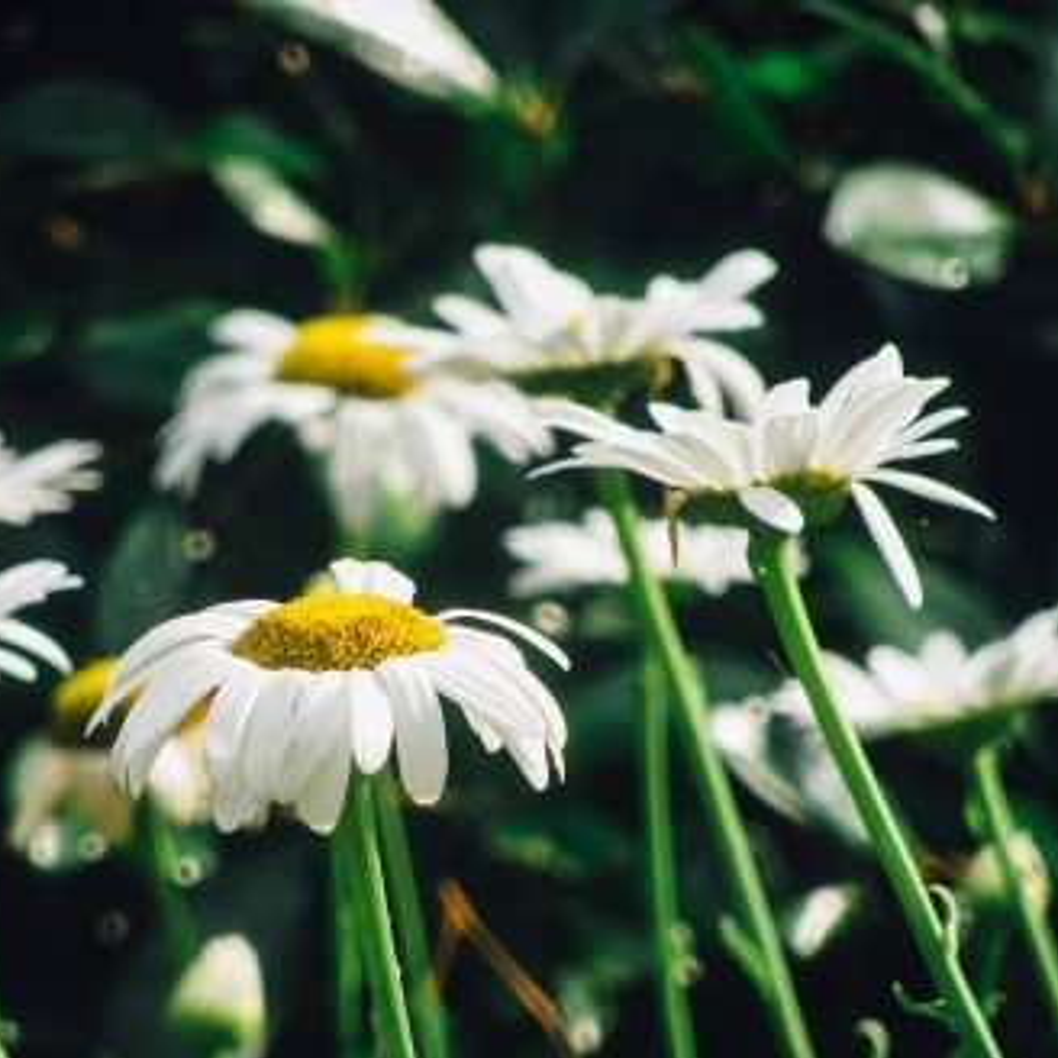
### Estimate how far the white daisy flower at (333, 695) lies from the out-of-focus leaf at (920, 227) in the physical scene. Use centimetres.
I'd say 21.2 centimetres.

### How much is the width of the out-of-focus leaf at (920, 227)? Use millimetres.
That'd be about 21 millimetres.

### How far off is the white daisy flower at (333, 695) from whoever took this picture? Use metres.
About 0.321 metres.

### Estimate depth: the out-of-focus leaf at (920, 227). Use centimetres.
The camera is 48.4 centimetres from the out-of-focus leaf at (920, 227).

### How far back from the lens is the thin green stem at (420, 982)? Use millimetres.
Close to 381 millimetres.

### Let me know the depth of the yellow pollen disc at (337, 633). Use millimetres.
The depth is 331 millimetres.

